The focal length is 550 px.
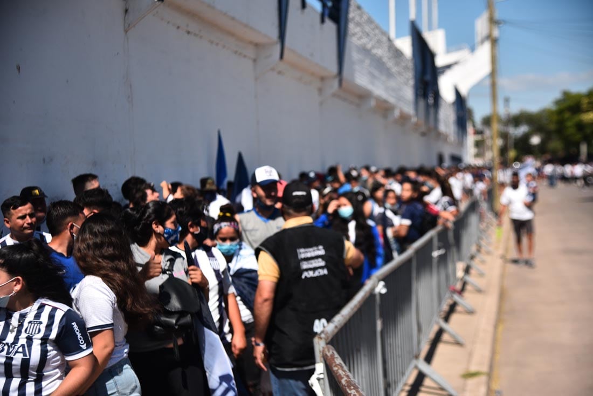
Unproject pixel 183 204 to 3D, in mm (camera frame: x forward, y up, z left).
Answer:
(3871, -47, 792)

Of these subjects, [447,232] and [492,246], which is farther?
[492,246]

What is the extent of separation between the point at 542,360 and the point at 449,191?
3207 mm

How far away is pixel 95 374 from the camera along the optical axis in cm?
260

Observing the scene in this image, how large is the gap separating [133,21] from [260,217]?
108 inches

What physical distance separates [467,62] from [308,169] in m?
29.6

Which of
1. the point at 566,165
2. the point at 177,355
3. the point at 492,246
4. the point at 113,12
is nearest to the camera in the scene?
the point at 177,355

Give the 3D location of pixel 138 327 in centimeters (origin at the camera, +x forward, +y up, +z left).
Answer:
(314, -73, 89)

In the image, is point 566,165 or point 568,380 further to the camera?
point 566,165

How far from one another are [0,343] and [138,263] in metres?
0.93

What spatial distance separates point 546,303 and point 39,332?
28.8 ft

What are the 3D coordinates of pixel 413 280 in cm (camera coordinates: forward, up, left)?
(576, -86, -122)

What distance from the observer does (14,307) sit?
2.51 m

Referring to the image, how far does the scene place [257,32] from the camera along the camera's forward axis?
8852mm

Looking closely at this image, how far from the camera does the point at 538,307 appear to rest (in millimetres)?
9102

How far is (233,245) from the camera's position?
437 cm

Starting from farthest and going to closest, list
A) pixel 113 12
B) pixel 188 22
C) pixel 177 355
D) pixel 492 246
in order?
1. pixel 492 246
2. pixel 188 22
3. pixel 113 12
4. pixel 177 355

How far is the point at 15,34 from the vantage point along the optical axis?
178 inches

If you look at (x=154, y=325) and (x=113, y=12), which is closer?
(x=154, y=325)

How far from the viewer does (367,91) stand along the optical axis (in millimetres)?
16094

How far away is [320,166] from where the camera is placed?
13.5m

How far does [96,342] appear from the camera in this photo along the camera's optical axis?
2.66 meters

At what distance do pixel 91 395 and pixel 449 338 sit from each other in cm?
590
